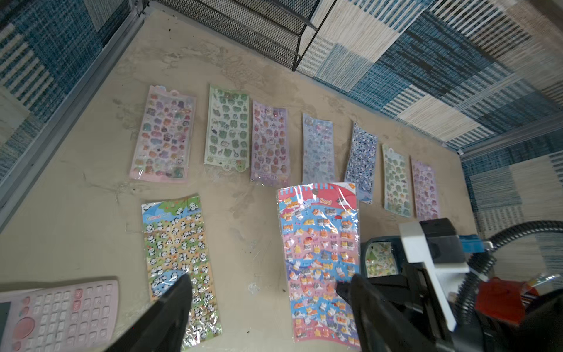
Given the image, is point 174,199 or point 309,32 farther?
point 309,32

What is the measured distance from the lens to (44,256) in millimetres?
282

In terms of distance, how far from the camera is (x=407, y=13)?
45.4 cm

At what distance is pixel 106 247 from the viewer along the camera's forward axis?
31.0 cm

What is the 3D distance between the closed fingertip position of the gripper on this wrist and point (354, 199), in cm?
17.5

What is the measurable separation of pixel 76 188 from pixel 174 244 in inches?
6.96

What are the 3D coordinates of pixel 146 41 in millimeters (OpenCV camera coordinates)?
(-289, -279, 453)

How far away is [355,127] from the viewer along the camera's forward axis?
1.946 ft

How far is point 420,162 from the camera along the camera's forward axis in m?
0.651

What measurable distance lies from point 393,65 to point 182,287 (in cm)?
69.0

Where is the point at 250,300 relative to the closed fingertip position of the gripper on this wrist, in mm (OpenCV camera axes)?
(-39, 168, 260)

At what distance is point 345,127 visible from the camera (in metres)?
0.587

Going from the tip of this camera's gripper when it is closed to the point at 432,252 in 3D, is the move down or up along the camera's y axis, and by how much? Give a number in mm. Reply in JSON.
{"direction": "down", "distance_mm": 23}

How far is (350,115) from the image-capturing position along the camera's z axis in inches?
24.12

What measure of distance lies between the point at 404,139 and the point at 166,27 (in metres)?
0.770

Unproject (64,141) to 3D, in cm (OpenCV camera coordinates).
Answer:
(-35.7, -4.6, 33.7)

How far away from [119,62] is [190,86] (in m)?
0.143

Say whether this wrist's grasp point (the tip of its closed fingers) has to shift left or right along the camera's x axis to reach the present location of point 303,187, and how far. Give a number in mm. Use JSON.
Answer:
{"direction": "right", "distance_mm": 38}

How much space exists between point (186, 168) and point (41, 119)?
256mm

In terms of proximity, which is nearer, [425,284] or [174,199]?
[425,284]

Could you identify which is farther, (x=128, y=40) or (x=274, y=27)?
(x=274, y=27)

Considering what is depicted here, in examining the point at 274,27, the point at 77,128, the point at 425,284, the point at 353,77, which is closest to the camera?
the point at 425,284

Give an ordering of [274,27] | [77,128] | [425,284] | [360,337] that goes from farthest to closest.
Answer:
[274,27], [77,128], [425,284], [360,337]

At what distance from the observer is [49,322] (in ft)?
0.836

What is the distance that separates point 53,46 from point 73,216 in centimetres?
27.4

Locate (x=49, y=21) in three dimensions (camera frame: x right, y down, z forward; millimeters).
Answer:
(-358, -224, 314)

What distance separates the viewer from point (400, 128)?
685 millimetres
